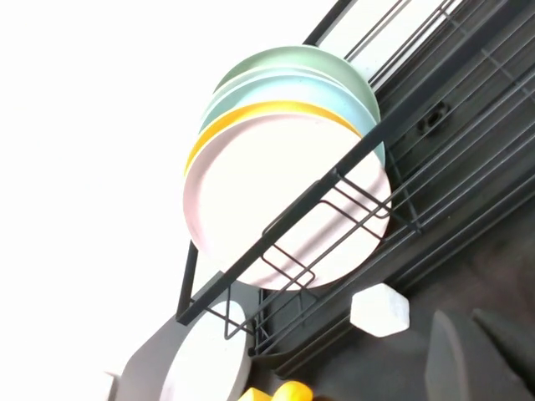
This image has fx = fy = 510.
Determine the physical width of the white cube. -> 0.049 meters
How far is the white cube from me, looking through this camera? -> 0.417 meters
